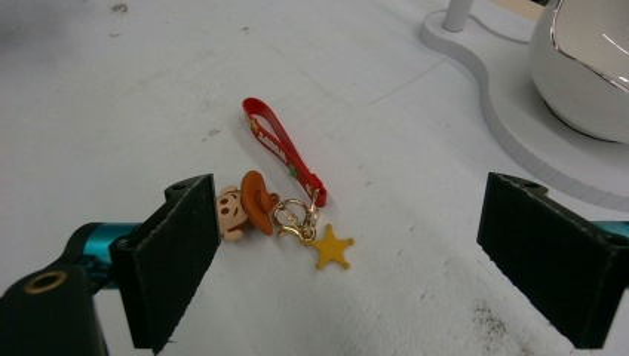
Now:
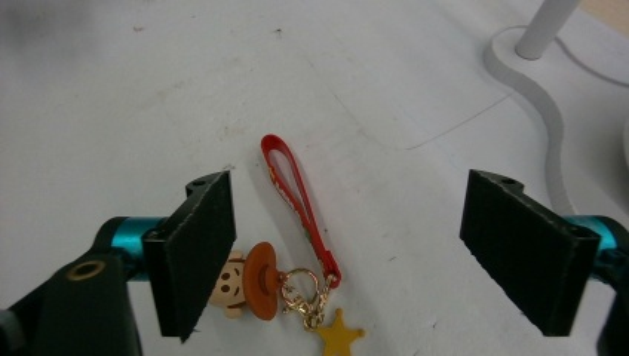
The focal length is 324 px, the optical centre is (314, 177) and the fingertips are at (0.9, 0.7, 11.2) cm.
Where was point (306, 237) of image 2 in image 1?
[290, 175]
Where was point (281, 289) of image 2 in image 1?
[274, 216]
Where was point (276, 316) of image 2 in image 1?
[273, 237]
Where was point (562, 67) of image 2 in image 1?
[481, 35]
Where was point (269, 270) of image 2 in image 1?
[262, 193]
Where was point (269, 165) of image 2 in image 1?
[252, 120]
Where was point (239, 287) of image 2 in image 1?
[238, 207]
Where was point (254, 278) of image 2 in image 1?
[251, 196]
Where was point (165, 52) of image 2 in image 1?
[143, 51]
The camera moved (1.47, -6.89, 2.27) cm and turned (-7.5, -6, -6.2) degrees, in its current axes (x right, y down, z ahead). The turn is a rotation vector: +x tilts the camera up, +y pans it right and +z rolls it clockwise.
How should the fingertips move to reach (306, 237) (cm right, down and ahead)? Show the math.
Same point in image 1: (290, 175)
Lens distortion: small
With the camera's turn undone = (290, 175) rotated by (7.5, 6, 6.2) degrees = (327, 132)
Shift in y = 132 - 237 = -105 px
Pixels from centre = 132 - 177 = -45 px
Depth = (focal length * move down - pixels from centre * move ahead) / shift = (324 * (-6.89) - (-45) * 2.27) / (-105) = (-2232.36 - (-102.15)) / (-105) = -2130.21 / (-105) = 20.3 cm
Right of the camera = (x - centre x) * depth / focal length = (306 - 314) * 20.3 / 324 = -0.5 cm
Down from the camera = (y - centre y) * depth / focal length = (237 - 177) * 20.3 / 324 = 3.8 cm
From the fingertips = (right, down, depth) - fingertips = (-0.5, 3.8, 20.3) - (0.9, 0.7, 11.2) = (-1.4, 3.1, 9.1) cm
Is that point where the fingertips would close? no
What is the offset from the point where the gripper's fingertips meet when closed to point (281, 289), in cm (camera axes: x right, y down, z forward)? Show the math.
Same point in image 1: (274, 216)
Lens distortion: small
With the camera's turn undone = (274, 216) rotated by (7.5, 6, 6.2) degrees = (307, 171)
Shift in y = 171 - 289 = -118 px
Pixels from centre = 171 - 177 = -6 px
Depth = (focal length * move down - pixels from centre * move ahead) / shift = (324 * (-6.89) - (-6) * 2.27) / (-118) = (-2232.36 - (-13.62)) / (-118) = -2218.74 / (-118) = 18.8 cm
Right of the camera = (x - centre x) * depth / focal length = (281 - 314) * 18.8 / 324 = -1.9 cm
Down from the camera = (y - centre y) * depth / focal length = (289 - 177) * 18.8 / 324 = 6.5 cm
From the fingertips = (right, down, depth) - fingertips = (-1.9, 6.5, 18.8) - (0.9, 0.7, 11.2) = (-2.8, 5.8, 7.6) cm
Is that point where the fingertips would close? no
